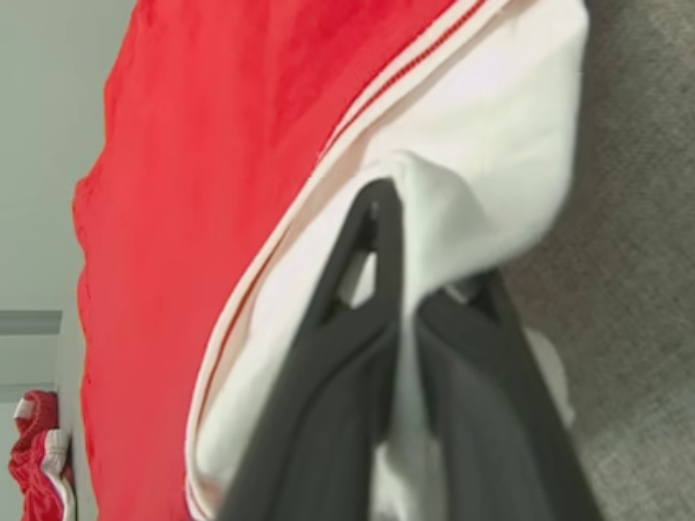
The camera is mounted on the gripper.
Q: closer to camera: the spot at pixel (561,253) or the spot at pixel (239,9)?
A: the spot at pixel (561,253)
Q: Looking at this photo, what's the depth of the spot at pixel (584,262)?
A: 0.153 m
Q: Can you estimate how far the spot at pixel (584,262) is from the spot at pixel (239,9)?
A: 0.145 m
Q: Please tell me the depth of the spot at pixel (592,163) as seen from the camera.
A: 0.148 m
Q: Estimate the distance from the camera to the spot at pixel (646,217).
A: 0.140 m
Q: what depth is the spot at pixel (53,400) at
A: 0.649 m
